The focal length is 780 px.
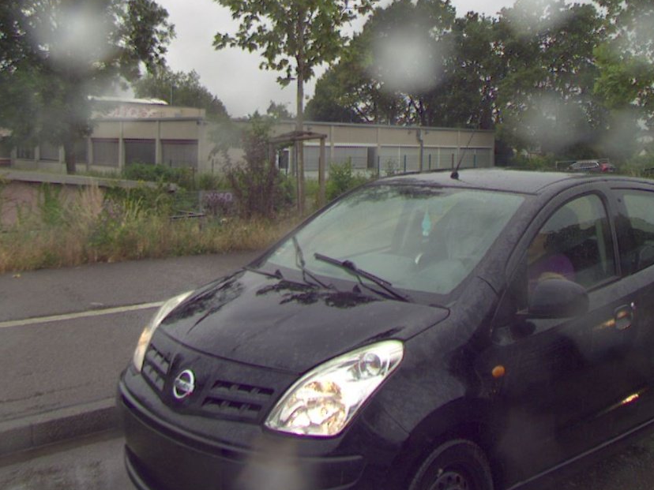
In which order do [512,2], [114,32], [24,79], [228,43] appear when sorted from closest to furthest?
[228,43] → [24,79] → [114,32] → [512,2]

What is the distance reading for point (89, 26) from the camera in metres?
34.4

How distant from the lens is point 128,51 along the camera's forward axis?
126 feet

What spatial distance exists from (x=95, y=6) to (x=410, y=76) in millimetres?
43111

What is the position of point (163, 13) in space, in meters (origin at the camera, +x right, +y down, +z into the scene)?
(-7.71, -10.54, 35.80)

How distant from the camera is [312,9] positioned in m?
11.0

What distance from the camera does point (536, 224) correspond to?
12.8 ft

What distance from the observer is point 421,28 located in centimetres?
7413

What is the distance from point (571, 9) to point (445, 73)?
1265 centimetres

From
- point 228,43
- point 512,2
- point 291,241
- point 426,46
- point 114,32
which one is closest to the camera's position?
point 291,241

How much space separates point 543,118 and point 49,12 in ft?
129

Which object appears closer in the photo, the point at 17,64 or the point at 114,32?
the point at 17,64

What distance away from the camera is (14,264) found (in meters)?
8.26

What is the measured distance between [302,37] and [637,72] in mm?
10239

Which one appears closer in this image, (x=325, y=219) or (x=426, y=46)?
(x=325, y=219)

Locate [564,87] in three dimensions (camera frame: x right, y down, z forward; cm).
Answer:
(2190, -1412, 7306)

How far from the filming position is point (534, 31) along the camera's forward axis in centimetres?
6414

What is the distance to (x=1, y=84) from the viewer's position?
101ft

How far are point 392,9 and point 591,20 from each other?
18.5 metres

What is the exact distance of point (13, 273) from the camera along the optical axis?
784 cm

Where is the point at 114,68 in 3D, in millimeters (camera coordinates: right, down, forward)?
(-9616, -7656, 34341)

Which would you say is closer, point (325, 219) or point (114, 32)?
point (325, 219)

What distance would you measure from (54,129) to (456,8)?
53896 millimetres
